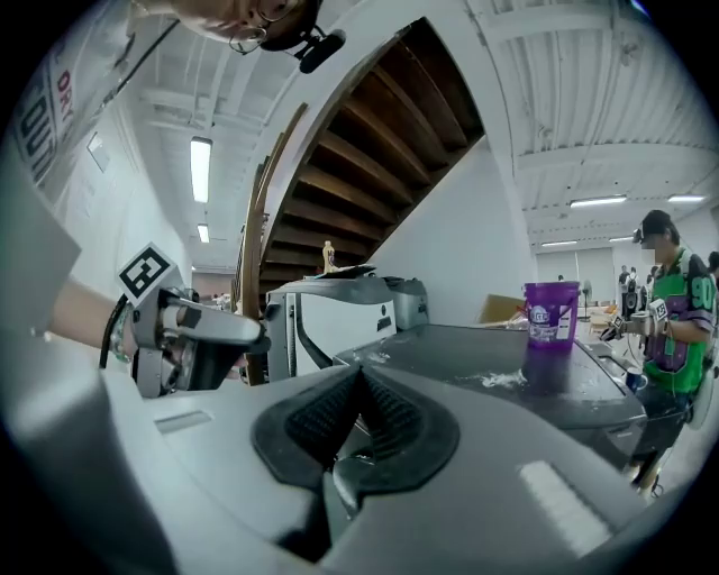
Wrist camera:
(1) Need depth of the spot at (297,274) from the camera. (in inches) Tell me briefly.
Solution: Along the camera's viewing axis, the spot at (297,274) is 73.1 inches out.
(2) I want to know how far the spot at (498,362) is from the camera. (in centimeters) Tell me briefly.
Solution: The spot at (498,362) has a depth from the camera of 29.6 centimeters.
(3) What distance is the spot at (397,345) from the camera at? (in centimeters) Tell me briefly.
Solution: Relative to the camera, the spot at (397,345) sits at a depth of 48.7 centimeters.
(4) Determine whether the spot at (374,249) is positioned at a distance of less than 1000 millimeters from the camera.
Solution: no
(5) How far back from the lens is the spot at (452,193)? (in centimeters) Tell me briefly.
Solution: In this image, the depth of the spot at (452,193) is roughly 145.3 centimeters.
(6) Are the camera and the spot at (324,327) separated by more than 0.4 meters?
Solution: yes
